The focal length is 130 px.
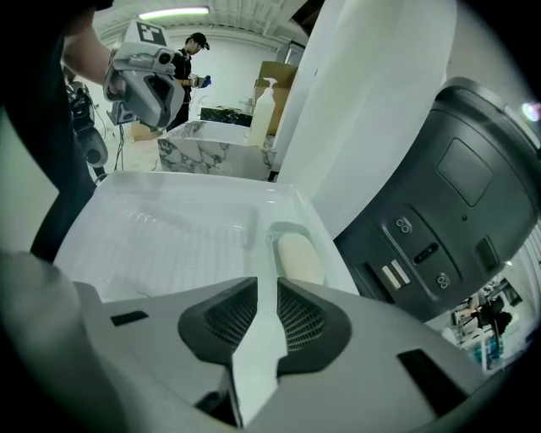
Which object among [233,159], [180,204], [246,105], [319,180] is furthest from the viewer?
[246,105]

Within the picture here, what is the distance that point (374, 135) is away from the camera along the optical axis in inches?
7.46

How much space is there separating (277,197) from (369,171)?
23.8 cm

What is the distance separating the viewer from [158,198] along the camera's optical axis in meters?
0.193

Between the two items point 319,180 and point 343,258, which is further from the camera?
point 343,258

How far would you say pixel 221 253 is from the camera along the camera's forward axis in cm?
21.5

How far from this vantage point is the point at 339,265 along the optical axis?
0.184 metres

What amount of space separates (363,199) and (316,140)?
22.6 centimetres

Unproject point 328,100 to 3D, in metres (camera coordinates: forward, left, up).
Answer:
(0.212, -0.126, 0.251)

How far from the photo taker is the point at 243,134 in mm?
747

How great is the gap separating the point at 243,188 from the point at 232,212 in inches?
2.32

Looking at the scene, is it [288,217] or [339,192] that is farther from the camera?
[339,192]

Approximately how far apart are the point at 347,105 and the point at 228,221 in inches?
12.54

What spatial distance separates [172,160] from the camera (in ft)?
1.311

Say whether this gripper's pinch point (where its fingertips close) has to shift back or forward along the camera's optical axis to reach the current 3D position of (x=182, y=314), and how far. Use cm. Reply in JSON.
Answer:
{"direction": "back", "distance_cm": 5.7}

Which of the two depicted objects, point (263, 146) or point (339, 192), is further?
point (263, 146)

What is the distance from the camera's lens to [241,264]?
21.3 cm

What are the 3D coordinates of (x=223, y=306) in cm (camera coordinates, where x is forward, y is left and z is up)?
(6.9, 3.1, -5.9)

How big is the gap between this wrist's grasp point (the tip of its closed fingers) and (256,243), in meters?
0.130

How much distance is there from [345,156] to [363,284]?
0.492 metres

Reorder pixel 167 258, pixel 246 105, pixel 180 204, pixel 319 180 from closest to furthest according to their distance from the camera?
pixel 167 258, pixel 180 204, pixel 319 180, pixel 246 105

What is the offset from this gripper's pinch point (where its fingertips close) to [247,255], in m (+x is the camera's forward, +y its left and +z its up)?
(0.119, 0.037, -0.023)

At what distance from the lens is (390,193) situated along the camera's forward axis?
1.076ft

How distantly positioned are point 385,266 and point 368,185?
11.72 inches

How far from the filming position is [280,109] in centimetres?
102.6

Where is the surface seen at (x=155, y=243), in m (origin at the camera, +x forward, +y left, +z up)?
(0.167, 0.190, -0.047)

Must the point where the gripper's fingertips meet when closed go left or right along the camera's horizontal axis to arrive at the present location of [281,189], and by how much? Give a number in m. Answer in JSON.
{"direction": "right", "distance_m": 0.031}
